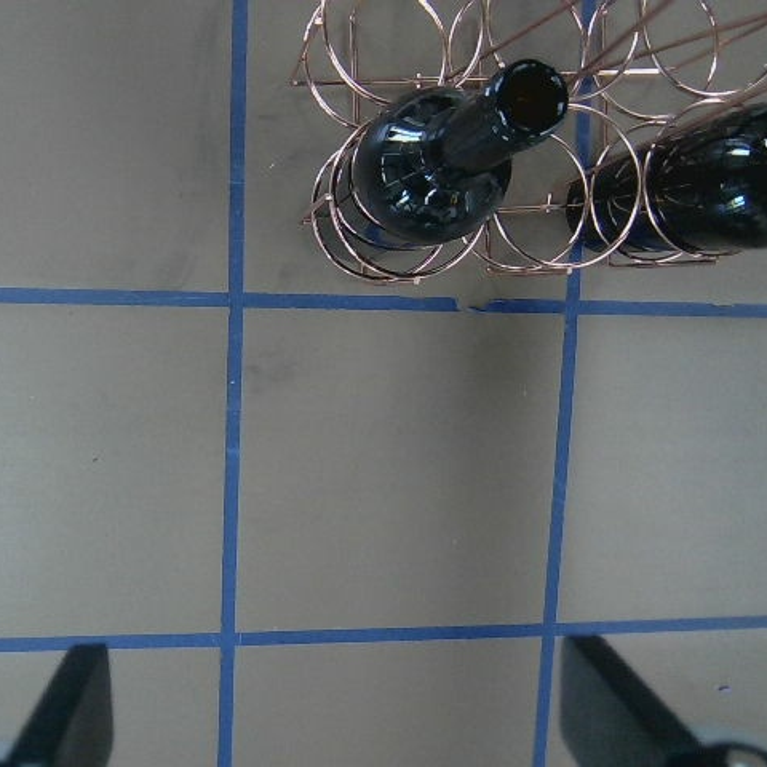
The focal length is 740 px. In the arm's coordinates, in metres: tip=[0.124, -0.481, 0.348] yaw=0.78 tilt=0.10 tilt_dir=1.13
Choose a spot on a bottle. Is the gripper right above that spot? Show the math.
Bottle: at (429, 171)
Spot straight below the gripper: (246, 439)
Gap right in the image: about 0.072 m
Gap up in the image: about 0.140 m
Image right, in the arm's axes = (cos(yaw), sin(yaw)) = (cos(0.78), sin(0.78)) = (0.711, 0.703)
Image up, in the arm's axes = (-sin(yaw), cos(yaw)) = (-0.703, 0.711)
Move = gap right * image right + gap up * image up = 0.072 * (0.711, 0.703) + 0.140 * (-0.703, 0.711) = (-0.047, 0.150) m
Goal = tip + move = (0.124, -0.481) + (-0.047, 0.150) = (0.077, -0.331) m
Distance to move = sqrt((-0.047)^2 + 0.150^2) = 0.157 m
Lined up (within 0.02 m)? 0.157 >= 0.02, so no
